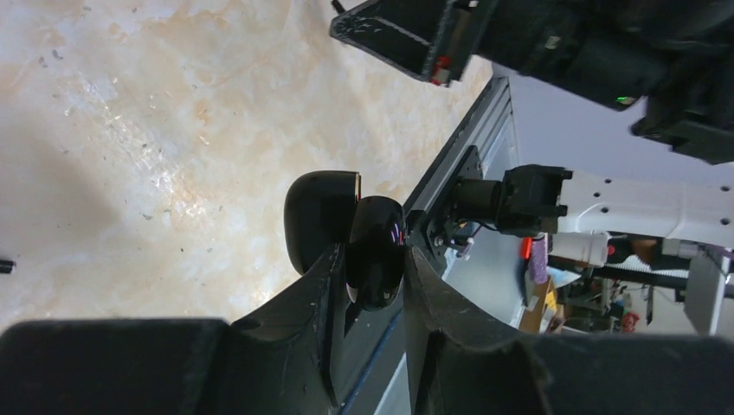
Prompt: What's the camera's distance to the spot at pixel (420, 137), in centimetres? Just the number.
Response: 46.3

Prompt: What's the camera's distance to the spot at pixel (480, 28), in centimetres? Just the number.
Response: 22.0

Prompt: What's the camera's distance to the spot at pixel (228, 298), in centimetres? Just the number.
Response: 26.2

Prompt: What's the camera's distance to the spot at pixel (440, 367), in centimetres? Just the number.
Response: 6.1

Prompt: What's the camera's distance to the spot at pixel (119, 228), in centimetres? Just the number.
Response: 20.2

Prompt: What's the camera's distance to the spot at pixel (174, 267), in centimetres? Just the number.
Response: 22.9

